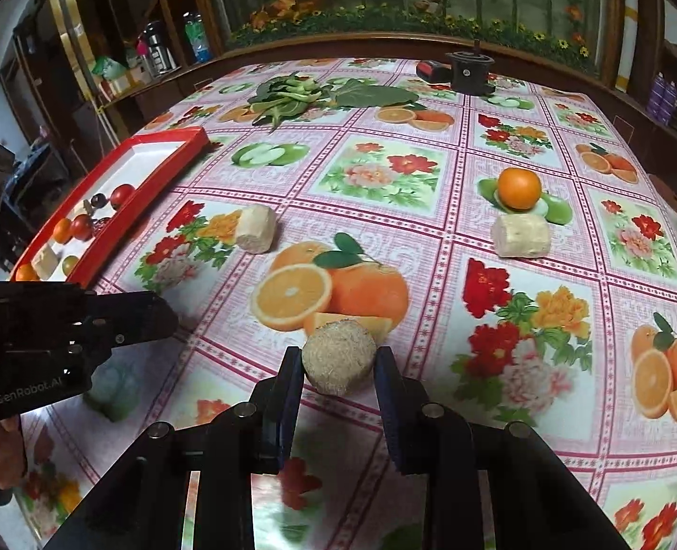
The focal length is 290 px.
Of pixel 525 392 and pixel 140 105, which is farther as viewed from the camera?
pixel 140 105

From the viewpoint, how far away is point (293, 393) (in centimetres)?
9.0

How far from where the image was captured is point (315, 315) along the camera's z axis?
0.523 feet

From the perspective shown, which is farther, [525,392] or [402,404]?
[525,392]

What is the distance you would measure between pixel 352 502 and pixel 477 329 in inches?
4.21

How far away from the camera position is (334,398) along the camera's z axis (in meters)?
0.131

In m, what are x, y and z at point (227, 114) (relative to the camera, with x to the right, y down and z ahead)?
(-0.167, -0.244, 0.371)

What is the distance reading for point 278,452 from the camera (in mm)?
62

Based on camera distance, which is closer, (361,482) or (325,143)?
(361,482)

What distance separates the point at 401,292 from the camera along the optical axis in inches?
6.36

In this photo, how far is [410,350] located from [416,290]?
0.037m

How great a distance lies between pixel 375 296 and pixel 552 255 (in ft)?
0.420

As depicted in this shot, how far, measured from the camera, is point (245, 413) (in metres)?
0.071

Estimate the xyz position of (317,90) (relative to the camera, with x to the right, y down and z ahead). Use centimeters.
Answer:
(-2.8, -25.4, 34.3)

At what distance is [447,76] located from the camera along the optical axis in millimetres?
361

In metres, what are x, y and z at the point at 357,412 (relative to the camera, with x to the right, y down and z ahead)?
(0.009, 0.064, 0.126)

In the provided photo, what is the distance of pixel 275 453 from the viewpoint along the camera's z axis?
2.42 inches

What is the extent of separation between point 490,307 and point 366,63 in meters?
0.506

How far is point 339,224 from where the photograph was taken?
0.198m

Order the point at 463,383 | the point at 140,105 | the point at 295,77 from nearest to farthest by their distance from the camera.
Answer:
the point at 463,383 < the point at 295,77 < the point at 140,105

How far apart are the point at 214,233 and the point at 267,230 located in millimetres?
59

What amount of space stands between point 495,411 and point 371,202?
0.159m

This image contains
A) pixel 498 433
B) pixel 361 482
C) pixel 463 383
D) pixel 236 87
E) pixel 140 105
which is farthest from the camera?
pixel 140 105
